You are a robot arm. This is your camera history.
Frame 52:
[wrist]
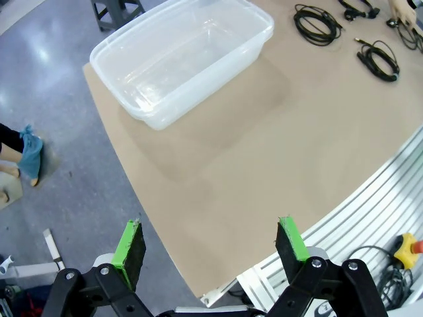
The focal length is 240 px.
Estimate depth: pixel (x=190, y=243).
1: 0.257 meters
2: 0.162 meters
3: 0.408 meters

3

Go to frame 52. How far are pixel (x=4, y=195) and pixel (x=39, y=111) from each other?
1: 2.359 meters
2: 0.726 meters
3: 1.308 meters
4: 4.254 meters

2

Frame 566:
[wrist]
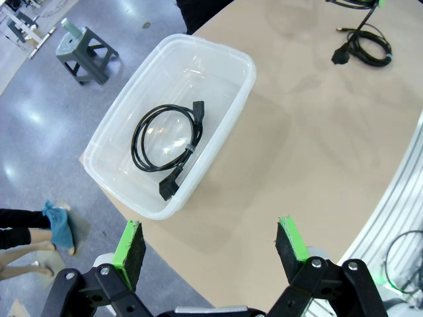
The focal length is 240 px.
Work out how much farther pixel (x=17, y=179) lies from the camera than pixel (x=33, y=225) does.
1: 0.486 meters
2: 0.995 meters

1

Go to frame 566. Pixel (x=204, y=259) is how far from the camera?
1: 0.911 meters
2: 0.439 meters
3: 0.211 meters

2

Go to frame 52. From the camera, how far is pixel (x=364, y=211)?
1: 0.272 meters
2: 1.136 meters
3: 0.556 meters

3

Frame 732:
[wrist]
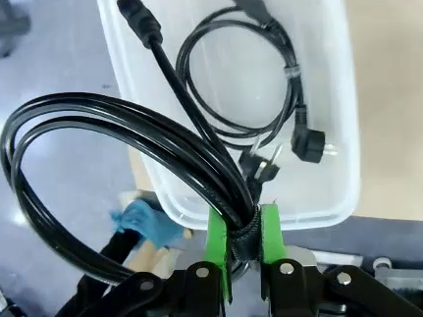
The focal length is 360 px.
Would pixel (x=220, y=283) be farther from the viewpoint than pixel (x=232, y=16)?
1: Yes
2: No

2

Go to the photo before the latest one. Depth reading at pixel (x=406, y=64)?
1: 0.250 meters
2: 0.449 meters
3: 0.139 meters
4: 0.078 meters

2

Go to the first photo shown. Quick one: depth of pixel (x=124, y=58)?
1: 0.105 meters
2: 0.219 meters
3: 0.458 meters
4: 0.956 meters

3

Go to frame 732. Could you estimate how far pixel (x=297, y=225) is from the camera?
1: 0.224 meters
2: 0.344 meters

2

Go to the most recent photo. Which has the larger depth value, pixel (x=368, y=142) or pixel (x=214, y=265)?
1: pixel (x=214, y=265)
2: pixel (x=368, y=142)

2

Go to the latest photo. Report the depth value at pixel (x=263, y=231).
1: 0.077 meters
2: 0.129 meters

2

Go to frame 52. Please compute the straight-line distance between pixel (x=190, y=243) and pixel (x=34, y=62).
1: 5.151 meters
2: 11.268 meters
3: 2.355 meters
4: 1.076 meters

3

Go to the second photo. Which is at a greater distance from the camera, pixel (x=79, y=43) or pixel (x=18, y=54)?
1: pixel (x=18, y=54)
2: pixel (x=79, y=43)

1

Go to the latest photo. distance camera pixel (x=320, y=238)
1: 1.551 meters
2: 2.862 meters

1

